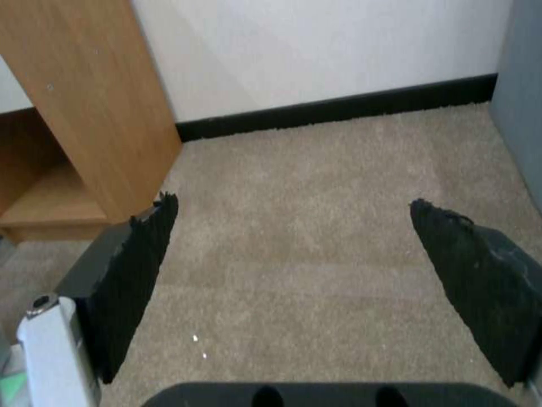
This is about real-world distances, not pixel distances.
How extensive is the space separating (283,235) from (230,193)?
7.27 inches

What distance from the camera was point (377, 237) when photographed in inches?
19.88

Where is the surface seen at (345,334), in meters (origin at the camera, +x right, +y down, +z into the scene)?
(0.110, 0.147, 0.415)

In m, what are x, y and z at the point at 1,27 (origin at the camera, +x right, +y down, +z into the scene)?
(-0.431, -0.212, 0.437)

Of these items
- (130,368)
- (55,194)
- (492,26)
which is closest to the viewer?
(130,368)

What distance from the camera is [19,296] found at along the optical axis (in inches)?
25.18

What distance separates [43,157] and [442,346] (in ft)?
3.511

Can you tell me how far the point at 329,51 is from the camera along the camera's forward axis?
65.7 cm

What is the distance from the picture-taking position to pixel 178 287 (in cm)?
54.5

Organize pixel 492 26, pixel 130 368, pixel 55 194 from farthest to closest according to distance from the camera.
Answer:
pixel 55 194 → pixel 492 26 → pixel 130 368

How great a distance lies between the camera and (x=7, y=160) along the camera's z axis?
2.454 feet

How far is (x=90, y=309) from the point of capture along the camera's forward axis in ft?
0.225

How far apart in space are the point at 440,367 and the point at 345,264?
6.94 inches

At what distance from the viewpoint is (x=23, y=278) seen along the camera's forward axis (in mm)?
672

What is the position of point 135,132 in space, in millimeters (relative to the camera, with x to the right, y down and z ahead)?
(-345, -137, 688)

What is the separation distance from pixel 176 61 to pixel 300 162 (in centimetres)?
40.1

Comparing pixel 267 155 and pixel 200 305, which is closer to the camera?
pixel 200 305

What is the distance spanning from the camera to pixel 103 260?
7.9 centimetres

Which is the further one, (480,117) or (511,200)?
(480,117)

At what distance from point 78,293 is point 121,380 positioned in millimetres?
482

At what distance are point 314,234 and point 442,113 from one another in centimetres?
40.7

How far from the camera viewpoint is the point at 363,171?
2.019 feet

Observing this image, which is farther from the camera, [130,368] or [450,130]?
[450,130]
